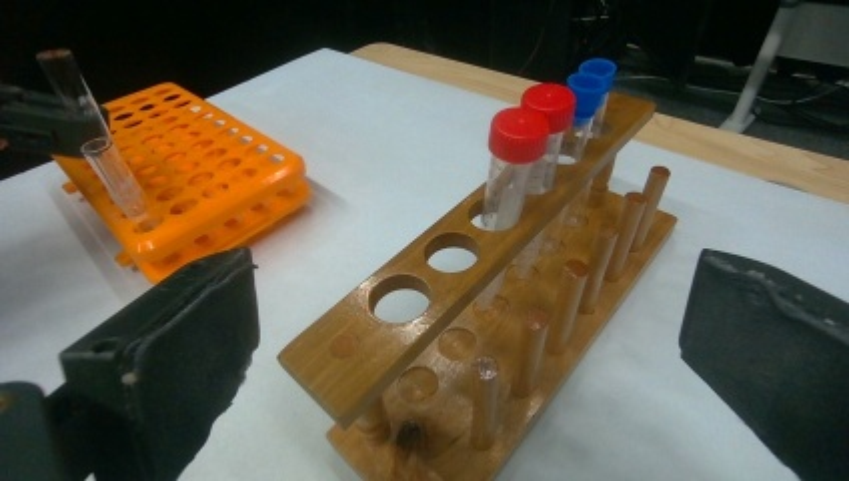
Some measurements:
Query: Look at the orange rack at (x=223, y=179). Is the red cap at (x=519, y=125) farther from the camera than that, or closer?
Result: closer
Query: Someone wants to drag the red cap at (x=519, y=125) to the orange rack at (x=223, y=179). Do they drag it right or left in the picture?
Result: left
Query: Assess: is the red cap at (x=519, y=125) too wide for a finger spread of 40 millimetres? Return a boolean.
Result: false
